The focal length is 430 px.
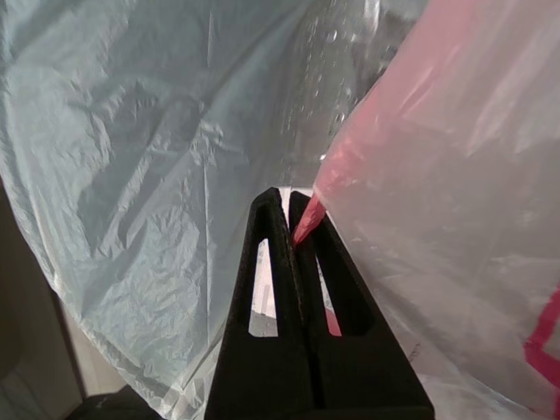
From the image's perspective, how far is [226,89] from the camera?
7.48 inches

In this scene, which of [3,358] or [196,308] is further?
[3,358]

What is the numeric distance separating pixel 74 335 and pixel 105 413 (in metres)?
0.622

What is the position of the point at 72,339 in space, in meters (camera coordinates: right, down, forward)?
(-0.501, 0.313, 0.981)

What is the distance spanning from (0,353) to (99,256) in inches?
33.99

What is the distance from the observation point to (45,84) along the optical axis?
0.173 m

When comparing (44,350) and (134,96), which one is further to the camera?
(44,350)

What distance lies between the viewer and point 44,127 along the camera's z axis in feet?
0.591

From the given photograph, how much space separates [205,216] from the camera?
0.653ft

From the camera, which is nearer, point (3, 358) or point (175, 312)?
point (175, 312)

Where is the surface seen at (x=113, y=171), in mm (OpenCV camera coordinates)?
(-76, -18, 187)

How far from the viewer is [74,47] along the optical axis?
0.167 metres

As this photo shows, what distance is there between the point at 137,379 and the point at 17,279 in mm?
754

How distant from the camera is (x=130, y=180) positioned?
0.191 metres

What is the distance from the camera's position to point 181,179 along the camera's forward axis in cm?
19.4

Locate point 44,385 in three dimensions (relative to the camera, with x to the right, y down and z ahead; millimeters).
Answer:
(-566, 421, 965)

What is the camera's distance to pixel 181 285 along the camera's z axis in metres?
0.211

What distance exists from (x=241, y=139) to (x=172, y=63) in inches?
1.74

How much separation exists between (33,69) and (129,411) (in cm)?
38.2

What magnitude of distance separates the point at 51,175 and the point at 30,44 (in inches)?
2.20

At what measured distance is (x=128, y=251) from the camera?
205 millimetres
